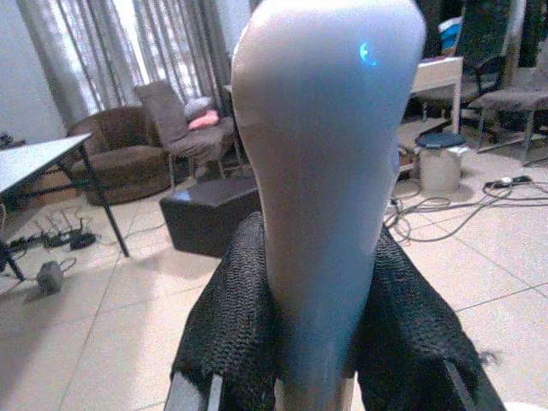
How far does the surface at 260,246 lie from the point of view of this shot?
=> about 7.2cm
Find the depth of the surface at 366,338.
=> about 6.8cm
How far would I have to move to get from the surface at 282,360 to the surface at 365,332 in a straight line?
=> about 1.7cm
Say the depth of the surface at 282,360.
=> about 6.8cm
If I'm looking through this camera, how far away is the surface at 365,332?
=> about 6.8cm
